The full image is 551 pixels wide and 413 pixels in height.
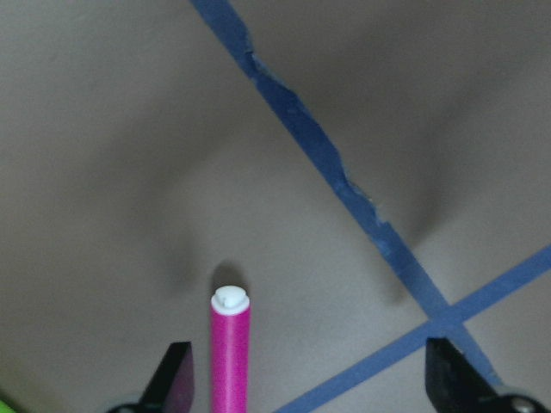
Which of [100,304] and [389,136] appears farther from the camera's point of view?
[100,304]

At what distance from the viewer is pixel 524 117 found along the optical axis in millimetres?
138

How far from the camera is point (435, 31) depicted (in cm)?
13.0

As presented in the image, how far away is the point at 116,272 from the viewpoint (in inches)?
6.33

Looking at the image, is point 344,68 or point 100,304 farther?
point 100,304

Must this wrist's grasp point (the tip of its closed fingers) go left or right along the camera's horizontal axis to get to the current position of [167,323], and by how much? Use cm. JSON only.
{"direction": "left", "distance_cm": 5.8}

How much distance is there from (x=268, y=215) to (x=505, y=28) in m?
0.102

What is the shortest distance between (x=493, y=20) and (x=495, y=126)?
3.5 centimetres

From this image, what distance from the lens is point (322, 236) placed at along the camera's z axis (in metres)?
0.154

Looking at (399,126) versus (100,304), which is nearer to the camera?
(399,126)

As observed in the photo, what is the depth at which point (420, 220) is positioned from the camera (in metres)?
0.151

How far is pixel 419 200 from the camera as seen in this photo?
14.8cm

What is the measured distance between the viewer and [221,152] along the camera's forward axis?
0.145 m

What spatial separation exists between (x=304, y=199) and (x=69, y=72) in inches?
3.69

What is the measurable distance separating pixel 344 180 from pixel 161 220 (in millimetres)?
72

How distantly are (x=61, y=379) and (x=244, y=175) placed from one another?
0.416 feet

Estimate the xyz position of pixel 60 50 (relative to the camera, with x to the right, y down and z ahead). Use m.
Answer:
(-0.075, -0.053, 0.135)

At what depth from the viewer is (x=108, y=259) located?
0.522ft

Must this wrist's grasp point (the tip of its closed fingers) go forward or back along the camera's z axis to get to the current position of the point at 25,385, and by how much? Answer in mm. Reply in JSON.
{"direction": "forward", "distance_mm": 20}

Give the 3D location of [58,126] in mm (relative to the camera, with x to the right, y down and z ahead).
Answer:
(-80, -28, 143)

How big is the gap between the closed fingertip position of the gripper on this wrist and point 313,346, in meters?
0.010

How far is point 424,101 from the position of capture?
137 mm

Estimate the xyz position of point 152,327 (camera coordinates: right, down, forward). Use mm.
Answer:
(-54, 52, 168)

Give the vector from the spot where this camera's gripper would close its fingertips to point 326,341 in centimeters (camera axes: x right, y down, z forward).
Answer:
(0.9, -0.2, 0.9)

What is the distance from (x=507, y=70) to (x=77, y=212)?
16.3 centimetres
